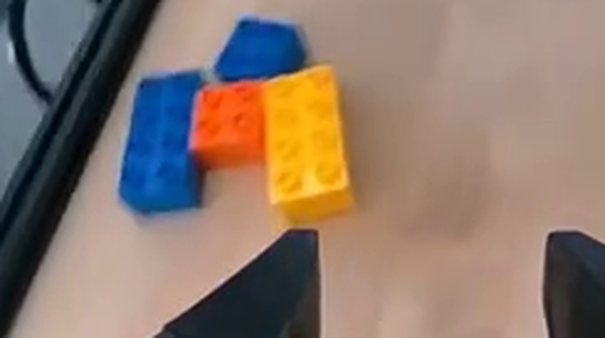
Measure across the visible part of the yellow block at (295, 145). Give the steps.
Real size: about 3.1 cm
Opposite edges: (268, 150), (341, 139)
Apparent size = sqrt((341 - 268)^2 + (150 - 139)^2) = 74 px
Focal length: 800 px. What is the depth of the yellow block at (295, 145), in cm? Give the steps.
Depth = focal length * real size / apparent size = 800 * 3.1 / 74 = 33.5 cm
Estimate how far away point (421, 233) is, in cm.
31.7
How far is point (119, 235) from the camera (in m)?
0.352
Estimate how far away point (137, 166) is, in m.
0.345
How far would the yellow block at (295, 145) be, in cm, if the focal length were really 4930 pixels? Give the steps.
Depth = focal length * real size / apparent size = 4930 * 3.1 / 74 = 206.5 cm
